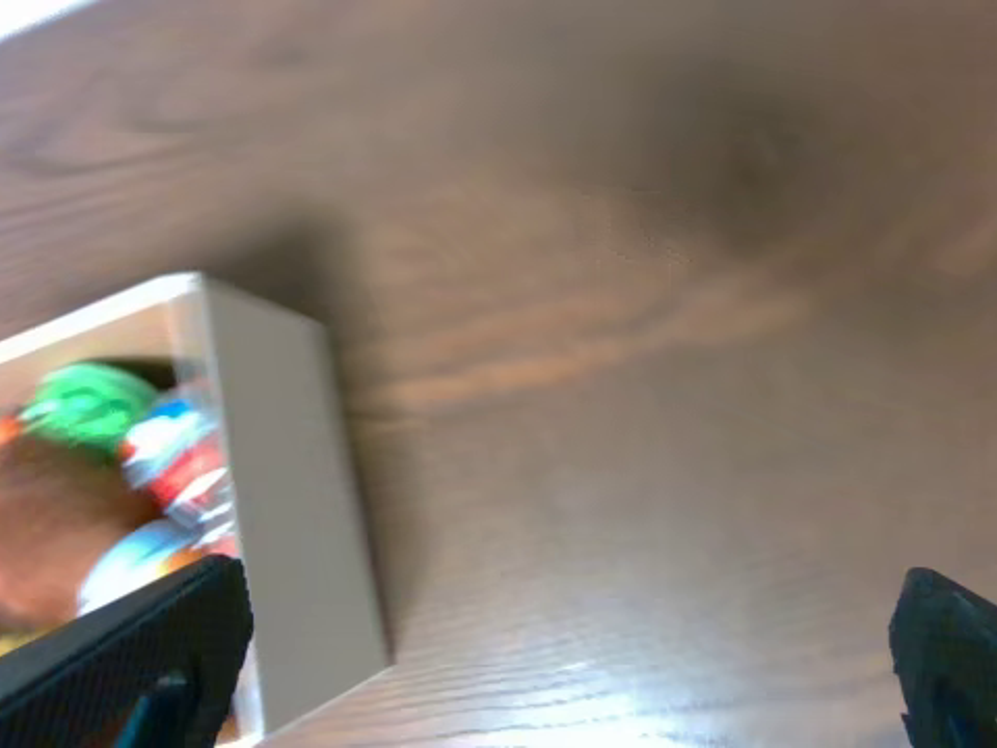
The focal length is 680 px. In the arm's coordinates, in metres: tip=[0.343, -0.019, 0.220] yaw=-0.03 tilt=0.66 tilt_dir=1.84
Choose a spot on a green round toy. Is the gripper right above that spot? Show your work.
Green round toy: pixel (90, 402)
Spot straight below the gripper: (675, 539)
Error right in the image ≈ -0.270 m
Error up in the image ≈ 0.063 m
Image right, in the arm's axes = (cos(yaw), sin(yaw)) = (cos(-0.03), sin(-0.03)) = (1.000, -0.030)
Image up, in the arm's axes = (-sin(yaw), cos(yaw)) = (0.030, 1.000)
Move = error right · image right + error up · image up = -0.270 · (1.000, -0.030) + 0.063 · (0.030, 1.000) = (-0.268, 0.071) m
Target = tip + move = (0.343, -0.019) + (-0.268, 0.071) = (0.075, 0.052) m
Length of the move = √((-0.268)² + 0.071²) = 0.277 m
Lined up (within 0.02 m)? 0.277 ≥ 0.02, so no
